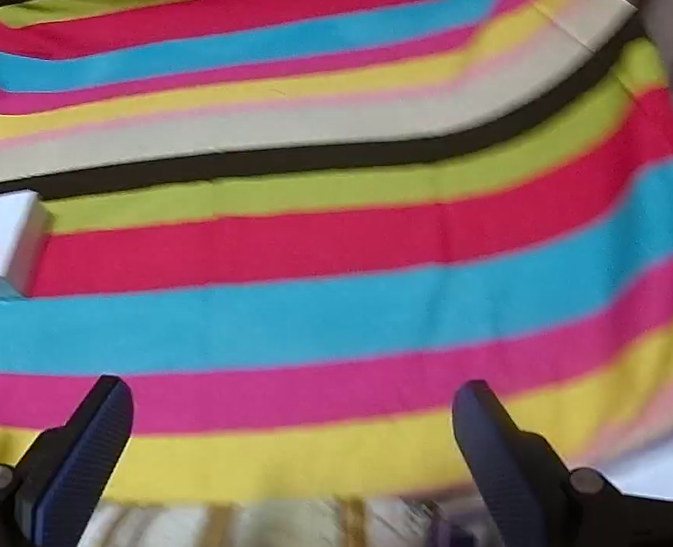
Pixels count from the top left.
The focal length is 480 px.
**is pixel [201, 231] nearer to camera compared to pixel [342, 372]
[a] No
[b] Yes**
[a]

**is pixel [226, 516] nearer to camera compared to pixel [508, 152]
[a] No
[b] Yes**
[b]

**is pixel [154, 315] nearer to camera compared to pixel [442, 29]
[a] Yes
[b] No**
[a]

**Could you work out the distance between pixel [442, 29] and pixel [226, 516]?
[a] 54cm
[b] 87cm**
[a]

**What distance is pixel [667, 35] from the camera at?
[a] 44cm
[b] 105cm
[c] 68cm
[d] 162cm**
[a]

